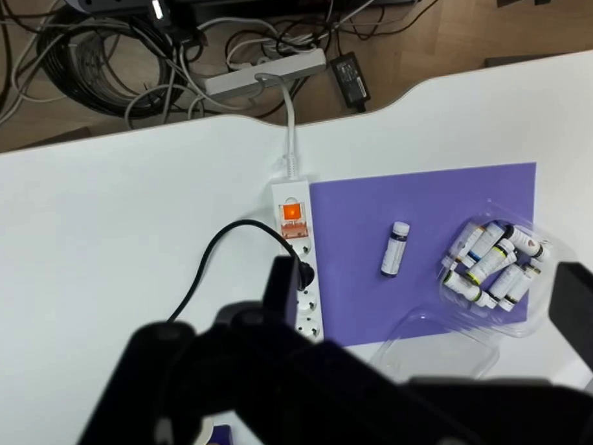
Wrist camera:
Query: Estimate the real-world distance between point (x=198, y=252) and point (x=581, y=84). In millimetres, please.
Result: They're about 570 millimetres apart.
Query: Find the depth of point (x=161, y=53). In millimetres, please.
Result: Roughly 1452 millimetres from the viewpoint.
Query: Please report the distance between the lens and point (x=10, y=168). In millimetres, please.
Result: The camera is 600 millimetres from point (x=10, y=168).
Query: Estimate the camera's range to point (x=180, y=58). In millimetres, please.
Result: 1436 millimetres, roughly.
